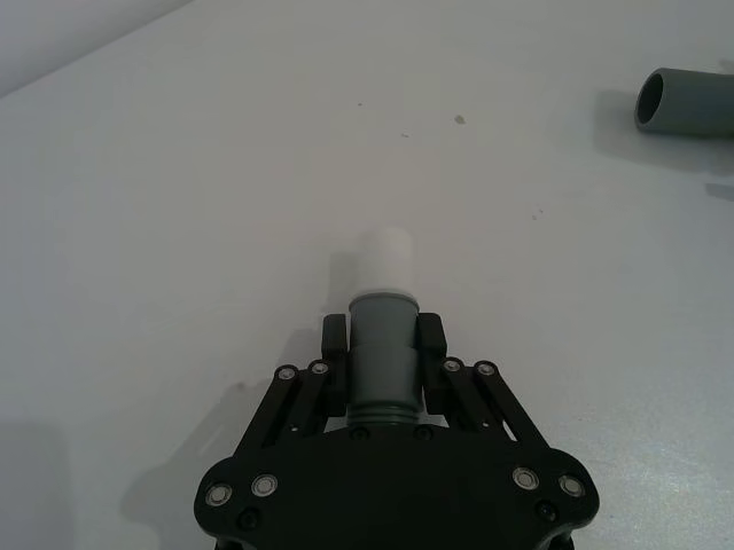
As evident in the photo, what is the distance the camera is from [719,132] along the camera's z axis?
237 millimetres

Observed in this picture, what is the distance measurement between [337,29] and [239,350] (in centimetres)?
21.2

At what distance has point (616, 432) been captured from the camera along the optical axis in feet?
0.538

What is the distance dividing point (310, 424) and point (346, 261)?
0.097 metres

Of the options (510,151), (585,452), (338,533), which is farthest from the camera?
(510,151)

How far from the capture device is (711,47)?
0.301 metres

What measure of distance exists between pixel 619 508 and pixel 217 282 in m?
0.176

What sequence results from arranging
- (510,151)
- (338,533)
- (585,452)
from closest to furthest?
1. (338,533)
2. (585,452)
3. (510,151)

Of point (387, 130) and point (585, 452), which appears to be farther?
point (387, 130)

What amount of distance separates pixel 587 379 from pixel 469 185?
0.099m

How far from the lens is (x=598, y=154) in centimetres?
23.4

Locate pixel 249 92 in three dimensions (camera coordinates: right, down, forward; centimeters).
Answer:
(-6.6, -10.4, 25.3)

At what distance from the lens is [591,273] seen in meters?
0.197

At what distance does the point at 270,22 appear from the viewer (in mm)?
284

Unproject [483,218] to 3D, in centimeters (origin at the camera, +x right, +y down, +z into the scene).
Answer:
(5.3, -2.7, 20.4)

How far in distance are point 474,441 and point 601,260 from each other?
0.134 metres

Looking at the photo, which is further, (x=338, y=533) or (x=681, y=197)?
(x=681, y=197)

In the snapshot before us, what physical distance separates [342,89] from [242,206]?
95mm

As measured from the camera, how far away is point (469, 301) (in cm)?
18.3

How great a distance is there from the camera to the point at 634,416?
0.168 meters

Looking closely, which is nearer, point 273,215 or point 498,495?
point 498,495

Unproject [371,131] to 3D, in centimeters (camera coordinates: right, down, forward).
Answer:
(0.3, -7.8, 24.0)

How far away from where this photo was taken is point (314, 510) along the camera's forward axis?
89mm
